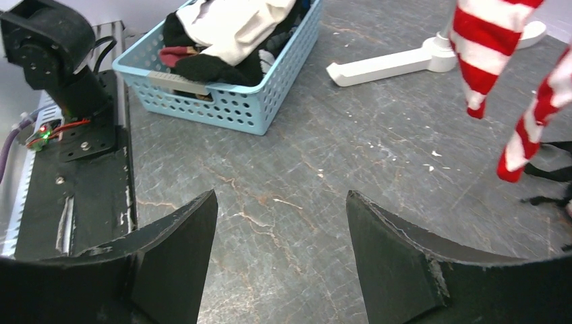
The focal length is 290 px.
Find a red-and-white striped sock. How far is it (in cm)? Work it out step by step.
Location: (489, 20)
Edges: (452, 29), (509, 59)
Apparent span = √((509 - 452)² + (59 - 29)²) = 64 px
Physical span ≈ 4.5 cm
Depth = focal length · physical span / apparent span = 290 · 4.5 / 64 = 20.4 cm
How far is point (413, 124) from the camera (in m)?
0.385
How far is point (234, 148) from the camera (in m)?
0.376
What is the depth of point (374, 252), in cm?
10.4
